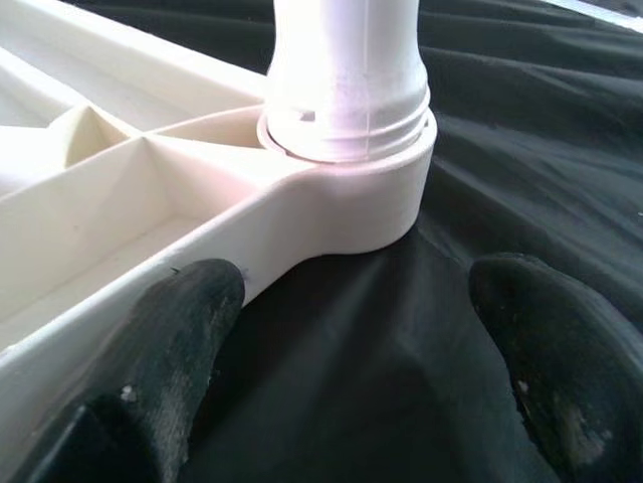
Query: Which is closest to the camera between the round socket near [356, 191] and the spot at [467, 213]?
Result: The round socket near [356, 191] and the spot at [467, 213] differ in depth, and the closer of them is the round socket near [356, 191].
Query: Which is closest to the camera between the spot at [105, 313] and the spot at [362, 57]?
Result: The spot at [105, 313] and the spot at [362, 57] differ in depth, and the closer of them is the spot at [105, 313].
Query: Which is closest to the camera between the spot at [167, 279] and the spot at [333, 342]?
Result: The spot at [167, 279] and the spot at [333, 342] differ in depth, and the closer of them is the spot at [167, 279].
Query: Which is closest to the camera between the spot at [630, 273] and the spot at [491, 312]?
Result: The spot at [630, 273] and the spot at [491, 312] differ in depth, and the closer of them is the spot at [491, 312].
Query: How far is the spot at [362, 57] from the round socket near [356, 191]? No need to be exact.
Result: Measured in 3D, the distance from the spot at [362, 57] to the round socket near [356, 191] is 4 cm.
